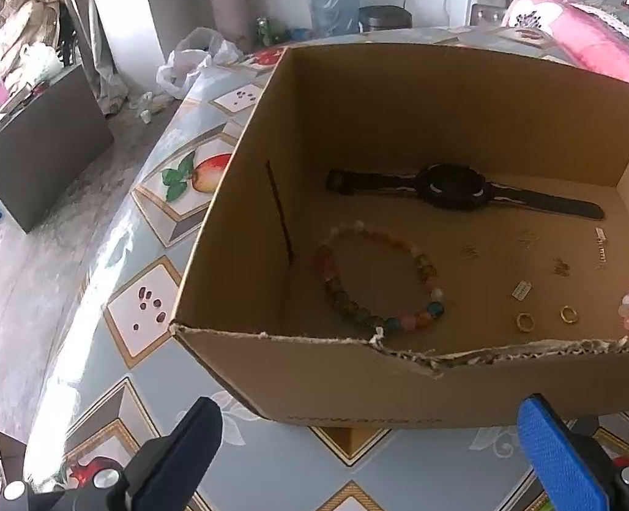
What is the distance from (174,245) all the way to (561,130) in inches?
12.90

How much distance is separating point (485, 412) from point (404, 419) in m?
0.039

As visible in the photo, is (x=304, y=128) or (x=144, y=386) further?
(x=304, y=128)

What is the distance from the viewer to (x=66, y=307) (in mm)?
907

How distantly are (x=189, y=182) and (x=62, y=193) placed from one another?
4.343ft

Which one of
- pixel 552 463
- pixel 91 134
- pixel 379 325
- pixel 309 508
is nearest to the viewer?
pixel 552 463

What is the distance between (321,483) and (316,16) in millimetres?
2159

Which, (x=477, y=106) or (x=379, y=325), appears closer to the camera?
(x=379, y=325)

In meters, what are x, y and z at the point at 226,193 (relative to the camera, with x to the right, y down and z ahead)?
(-0.036, -0.025, 0.148)

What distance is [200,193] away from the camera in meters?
0.326

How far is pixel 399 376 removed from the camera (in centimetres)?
11.1

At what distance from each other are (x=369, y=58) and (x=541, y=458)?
0.842 feet

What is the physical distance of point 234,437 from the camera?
0.192m

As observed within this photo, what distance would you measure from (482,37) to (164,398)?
0.687 metres

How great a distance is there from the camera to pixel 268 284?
0.675 feet

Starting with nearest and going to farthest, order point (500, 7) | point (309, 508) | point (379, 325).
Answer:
point (309, 508), point (379, 325), point (500, 7)

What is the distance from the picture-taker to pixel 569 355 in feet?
0.288

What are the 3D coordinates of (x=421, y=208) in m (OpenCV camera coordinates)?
(0.080, -0.036, 0.276)

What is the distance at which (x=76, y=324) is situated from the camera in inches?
10.21

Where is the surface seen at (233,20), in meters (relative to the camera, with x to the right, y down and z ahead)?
(-0.482, -1.276, 1.728)

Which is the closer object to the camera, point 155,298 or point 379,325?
point 379,325

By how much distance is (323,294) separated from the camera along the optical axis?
24.1cm

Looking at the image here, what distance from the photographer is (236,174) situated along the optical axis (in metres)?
0.156
